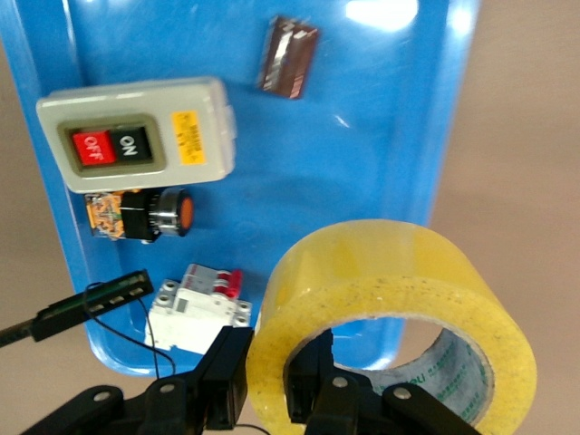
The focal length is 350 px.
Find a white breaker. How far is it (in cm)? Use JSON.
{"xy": [195, 309], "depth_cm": 27.0}
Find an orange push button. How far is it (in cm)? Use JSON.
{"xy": [168, 211], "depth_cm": 23.7}
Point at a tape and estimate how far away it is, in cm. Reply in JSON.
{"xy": [390, 272], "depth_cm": 11.1}
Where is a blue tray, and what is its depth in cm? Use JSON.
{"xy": [381, 136], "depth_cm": 24.3}
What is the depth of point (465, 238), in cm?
28.2
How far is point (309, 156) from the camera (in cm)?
25.0
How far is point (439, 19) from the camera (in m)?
0.20
